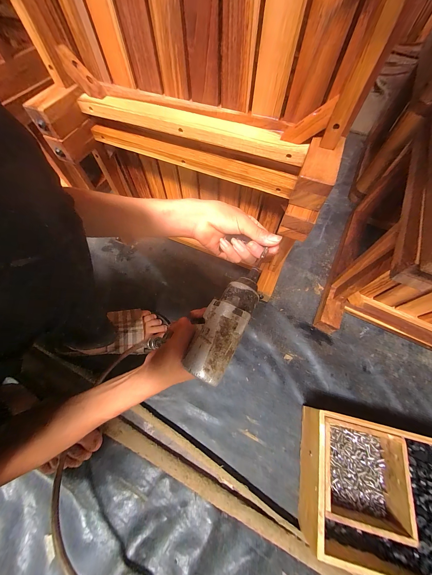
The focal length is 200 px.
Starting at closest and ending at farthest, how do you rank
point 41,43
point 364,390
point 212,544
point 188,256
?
point 41,43
point 212,544
point 364,390
point 188,256

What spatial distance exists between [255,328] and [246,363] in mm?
90

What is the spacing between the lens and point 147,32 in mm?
290

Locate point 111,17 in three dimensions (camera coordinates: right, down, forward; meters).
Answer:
(-0.150, -0.388, 0.293)

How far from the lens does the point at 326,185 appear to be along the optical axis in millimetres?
257

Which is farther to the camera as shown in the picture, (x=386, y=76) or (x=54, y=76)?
(x=386, y=76)

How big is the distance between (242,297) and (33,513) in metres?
0.555

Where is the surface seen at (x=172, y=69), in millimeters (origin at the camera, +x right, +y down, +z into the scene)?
(-67, -335, 314)

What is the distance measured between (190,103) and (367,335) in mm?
622

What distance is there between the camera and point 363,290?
49.4 centimetres

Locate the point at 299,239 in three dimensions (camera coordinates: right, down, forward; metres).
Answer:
(0.131, -0.076, 0.320)

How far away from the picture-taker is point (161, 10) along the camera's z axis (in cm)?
26.4

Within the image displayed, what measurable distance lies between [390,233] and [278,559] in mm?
588

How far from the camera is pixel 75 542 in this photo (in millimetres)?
354

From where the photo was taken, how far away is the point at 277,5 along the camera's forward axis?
22.3cm

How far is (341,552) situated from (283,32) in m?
0.708

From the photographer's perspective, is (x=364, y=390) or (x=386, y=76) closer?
(x=364, y=390)

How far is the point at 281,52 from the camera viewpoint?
10.10 inches

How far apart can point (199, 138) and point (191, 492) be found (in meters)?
0.639

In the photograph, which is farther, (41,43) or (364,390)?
(364,390)

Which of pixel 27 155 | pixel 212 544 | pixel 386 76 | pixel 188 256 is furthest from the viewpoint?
pixel 386 76

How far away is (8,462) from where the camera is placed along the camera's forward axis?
24.5 cm

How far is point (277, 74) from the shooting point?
0.909 ft
